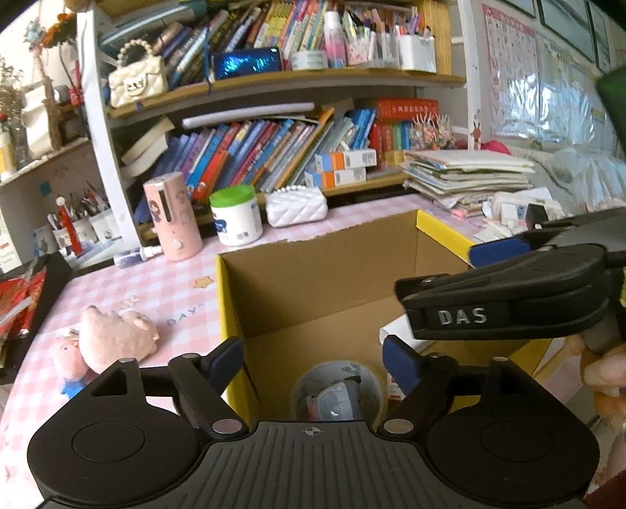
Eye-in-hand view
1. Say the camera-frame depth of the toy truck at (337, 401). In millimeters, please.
197 millimeters, roughly.
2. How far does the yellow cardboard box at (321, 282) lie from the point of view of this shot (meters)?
I'd estimate 0.336 meters.
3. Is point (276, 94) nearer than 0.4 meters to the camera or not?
No
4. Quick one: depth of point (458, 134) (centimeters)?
Somewhere near 74.3 centimeters.
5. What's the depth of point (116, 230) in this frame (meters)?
It's about 0.677 meters away.
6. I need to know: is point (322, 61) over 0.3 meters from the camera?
Yes
